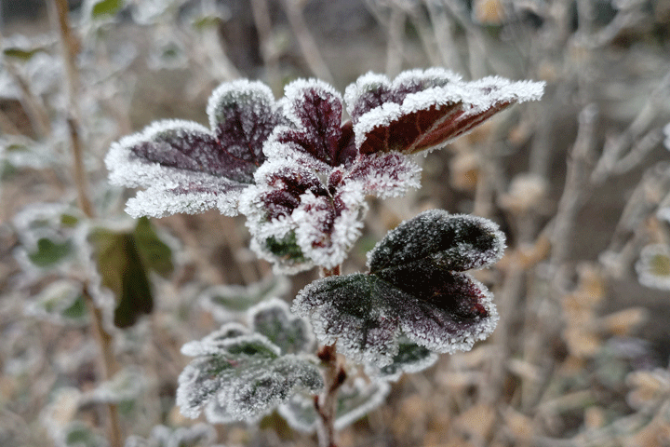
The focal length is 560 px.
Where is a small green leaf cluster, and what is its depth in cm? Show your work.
Position in the image: (249, 367)
Edge pixels: (177, 402), (311, 335)
Apparent size = sqrt((311 - 177)^2 + (402 - 335)^2) = 150 px
True size: about 2.9 cm
Depth = focal length * true size / apparent size = 560 * 2.9 / 150 = 10.8 cm
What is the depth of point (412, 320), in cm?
9.6
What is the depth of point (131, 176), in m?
0.095
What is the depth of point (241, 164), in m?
0.109
